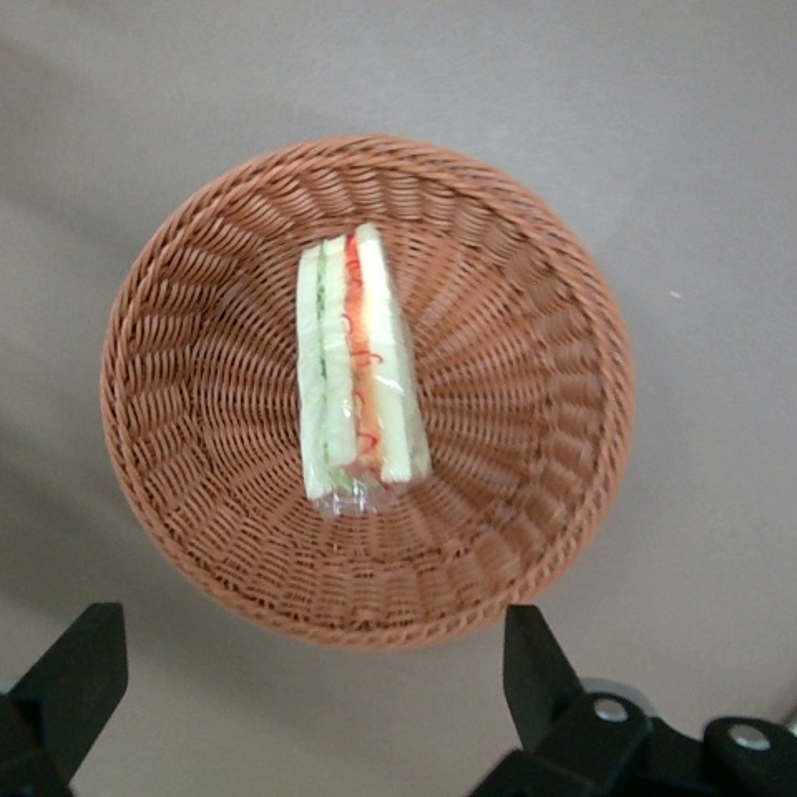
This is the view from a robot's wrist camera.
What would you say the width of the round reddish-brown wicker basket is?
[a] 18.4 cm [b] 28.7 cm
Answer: [b] 28.7 cm
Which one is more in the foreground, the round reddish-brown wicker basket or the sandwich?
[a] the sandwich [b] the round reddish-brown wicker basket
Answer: [a] the sandwich
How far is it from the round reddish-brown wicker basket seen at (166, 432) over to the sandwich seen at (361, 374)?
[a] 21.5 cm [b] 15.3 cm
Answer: [b] 15.3 cm
